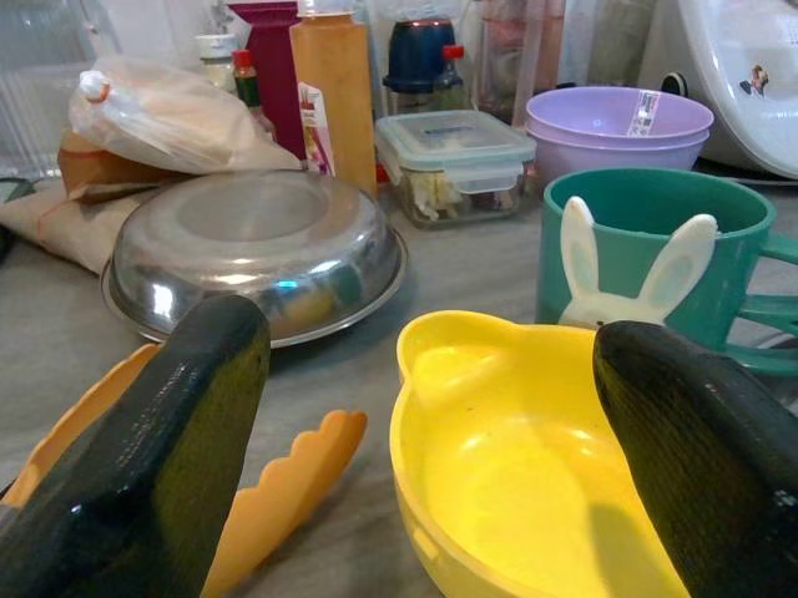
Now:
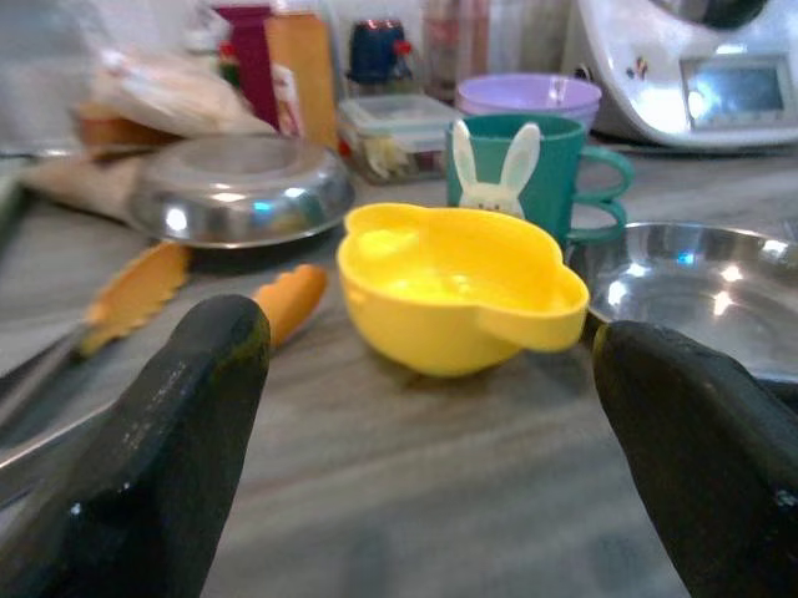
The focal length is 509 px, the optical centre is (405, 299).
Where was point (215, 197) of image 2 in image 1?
[215, 278]
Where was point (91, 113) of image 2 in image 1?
[72, 145]
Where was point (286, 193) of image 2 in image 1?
[312, 269]
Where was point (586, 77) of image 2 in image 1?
[680, 88]
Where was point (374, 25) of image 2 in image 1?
[419, 25]
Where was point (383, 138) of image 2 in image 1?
[433, 174]
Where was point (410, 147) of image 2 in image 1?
[467, 187]
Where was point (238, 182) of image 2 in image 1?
[248, 254]
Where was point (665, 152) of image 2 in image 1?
[786, 185]
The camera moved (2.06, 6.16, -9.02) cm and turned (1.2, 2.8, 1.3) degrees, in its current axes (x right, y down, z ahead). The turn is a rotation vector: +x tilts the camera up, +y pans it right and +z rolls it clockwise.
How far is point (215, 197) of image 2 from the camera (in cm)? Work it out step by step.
Same point in image 1: (215, 278)
Lens distortion: small
Corrected for the turn = (215, 278) rotated by (-1.2, -2.8, -1.3) degrees = (186, 293)
Parallax in y = 293 - 197 = 96 px
Pixels from centre = 293 - 299 = -6 px
Depth = (focal length * move down - pixels from centre * move ahead) / parallax = (509 * 6.16 - (-6) * (-9.02)) / 96 = (3135.44 - 54.12) / 96 = 3081.32 / 96 = 32.1 cm
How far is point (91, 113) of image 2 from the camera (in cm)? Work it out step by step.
Same point in image 1: (72, 145)
Lens distortion: small
Corrected for the turn = (72, 145) rotated by (-1.2, -2.8, -1.3) degrees = (34, 160)
Parallax in x = 34 - 91 = -57 px
Pixels from centre = 34 - 405 = -371 px
Depth = (focal length * move right - pixels from centre * move ahead) / parallax = (509 * 2.06 - (-371) * (-9.02)) / (-57) = (1048.54 - 3346.42) / (-57) = -2297.88 / (-57) = 40.3 cm
